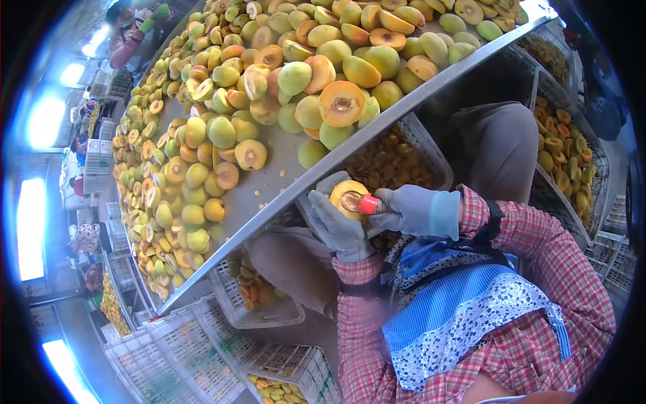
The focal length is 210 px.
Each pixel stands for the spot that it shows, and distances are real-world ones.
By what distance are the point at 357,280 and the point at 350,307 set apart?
0.046 m

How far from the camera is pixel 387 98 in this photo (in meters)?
0.287

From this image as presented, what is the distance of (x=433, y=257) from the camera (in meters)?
0.332

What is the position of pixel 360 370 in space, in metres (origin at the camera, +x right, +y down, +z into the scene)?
(0.048, 0.240, 0.223)

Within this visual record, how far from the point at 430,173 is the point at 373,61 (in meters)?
0.343

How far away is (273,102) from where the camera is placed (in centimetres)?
34.3

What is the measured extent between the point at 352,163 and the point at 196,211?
44.9cm

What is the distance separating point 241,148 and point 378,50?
295 mm

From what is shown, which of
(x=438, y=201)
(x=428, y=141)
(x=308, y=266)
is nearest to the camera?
(x=438, y=201)

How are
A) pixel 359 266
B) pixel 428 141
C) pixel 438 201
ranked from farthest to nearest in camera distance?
1. pixel 428 141
2. pixel 359 266
3. pixel 438 201

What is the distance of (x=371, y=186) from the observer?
629 mm

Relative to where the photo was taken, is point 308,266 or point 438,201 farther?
point 308,266

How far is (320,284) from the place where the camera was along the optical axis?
0.362 m

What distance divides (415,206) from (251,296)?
682 mm

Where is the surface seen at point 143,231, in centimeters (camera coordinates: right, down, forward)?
(-61.8, 9.6, 48.5)

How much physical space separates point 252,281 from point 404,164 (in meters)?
0.649

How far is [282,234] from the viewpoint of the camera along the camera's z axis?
40.7 centimetres

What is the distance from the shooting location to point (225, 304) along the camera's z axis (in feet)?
2.087

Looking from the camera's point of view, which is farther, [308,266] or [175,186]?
[175,186]

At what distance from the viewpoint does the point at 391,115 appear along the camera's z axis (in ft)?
0.876

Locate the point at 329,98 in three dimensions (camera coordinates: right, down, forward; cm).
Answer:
(0.2, -13.8, 25.1)

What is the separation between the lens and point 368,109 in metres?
0.270
